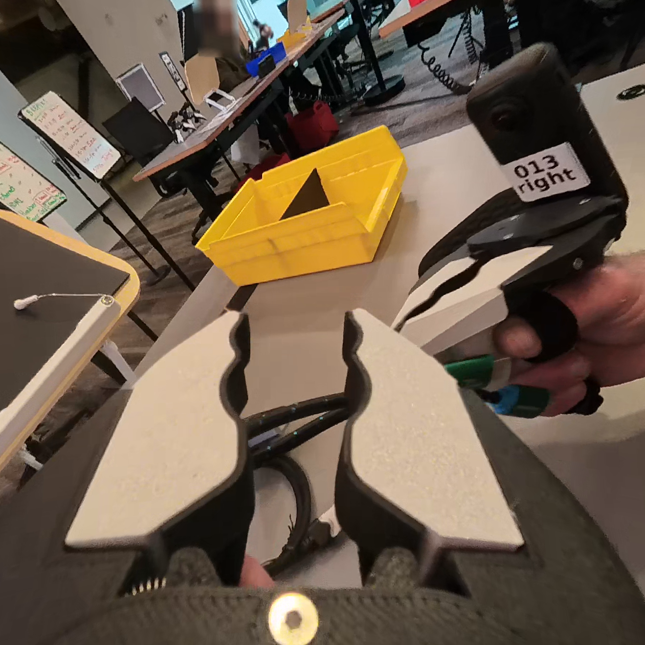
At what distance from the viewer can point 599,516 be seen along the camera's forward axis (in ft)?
0.823

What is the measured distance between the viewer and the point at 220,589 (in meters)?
0.049

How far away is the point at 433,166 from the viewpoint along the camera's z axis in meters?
0.685

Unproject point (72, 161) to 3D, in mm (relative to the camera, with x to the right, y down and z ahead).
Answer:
(-983, -623, 1514)

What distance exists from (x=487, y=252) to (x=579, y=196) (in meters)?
0.058

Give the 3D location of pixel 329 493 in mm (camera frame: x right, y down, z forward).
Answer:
(5, 153, 341)

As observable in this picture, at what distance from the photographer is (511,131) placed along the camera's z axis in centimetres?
23.2

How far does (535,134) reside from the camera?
22.7cm

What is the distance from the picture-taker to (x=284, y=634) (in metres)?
0.048

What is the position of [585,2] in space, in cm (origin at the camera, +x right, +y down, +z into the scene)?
(134.5, -164.0, 225.9)

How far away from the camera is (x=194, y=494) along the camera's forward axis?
65 mm

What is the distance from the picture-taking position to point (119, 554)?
0.056 m

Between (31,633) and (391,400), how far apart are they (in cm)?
7.2

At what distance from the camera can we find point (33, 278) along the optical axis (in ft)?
1.418

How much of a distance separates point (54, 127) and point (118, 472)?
6.230 ft

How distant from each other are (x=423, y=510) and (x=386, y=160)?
0.659 metres
